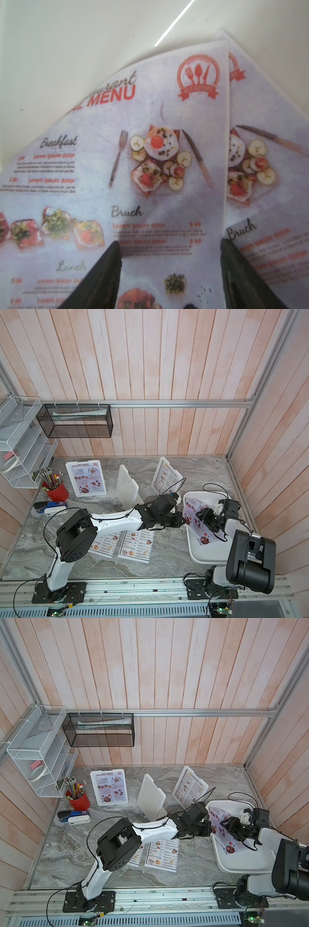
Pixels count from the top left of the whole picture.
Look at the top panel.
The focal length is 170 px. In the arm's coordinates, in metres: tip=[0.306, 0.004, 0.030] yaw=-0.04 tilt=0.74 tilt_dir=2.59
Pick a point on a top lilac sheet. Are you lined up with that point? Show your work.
Top lilac sheet: pixel (149, 187)
Going straight down, the gripper lands at: (181, 252)
Error right in the image ~ -0.015 m
Error up in the image ~ 0.033 m
Image right, in the arm's axes = (cos(yaw), sin(yaw)) = (cos(-0.04), sin(-0.04)) = (0.999, -0.040)
Image up, in the arm's axes = (-sin(yaw), cos(yaw)) = (0.040, 0.999)
Move = error right * image right + error up * image up = -0.015 * (0.999, -0.040) + 0.033 * (0.040, 0.999) = (-0.014, 0.034) m
New position = tip + move = (0.306, 0.004) + (-0.014, 0.034) = (0.292, 0.038) m
Distance to move = sqrt((-0.014)**2 + 0.034**2) = 0.037 m
Lined up (within 0.02 m)? 0.037 >= 0.02, so no
